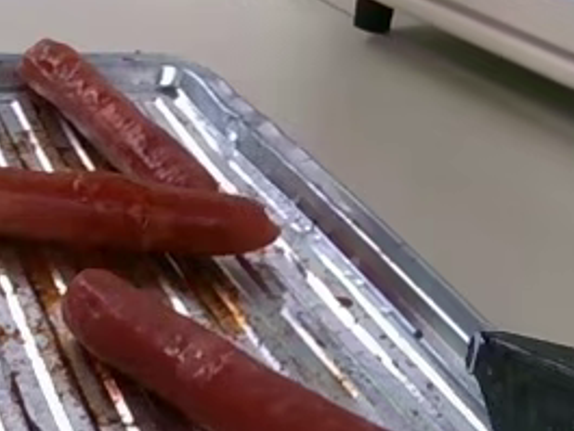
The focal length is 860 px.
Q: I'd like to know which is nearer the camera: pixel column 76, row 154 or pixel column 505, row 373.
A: pixel column 505, row 373
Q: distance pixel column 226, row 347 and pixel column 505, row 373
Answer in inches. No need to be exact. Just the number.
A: 3
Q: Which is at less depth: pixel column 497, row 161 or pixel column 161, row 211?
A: pixel column 161, row 211
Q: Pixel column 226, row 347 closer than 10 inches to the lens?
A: yes
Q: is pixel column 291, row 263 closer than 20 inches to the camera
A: yes
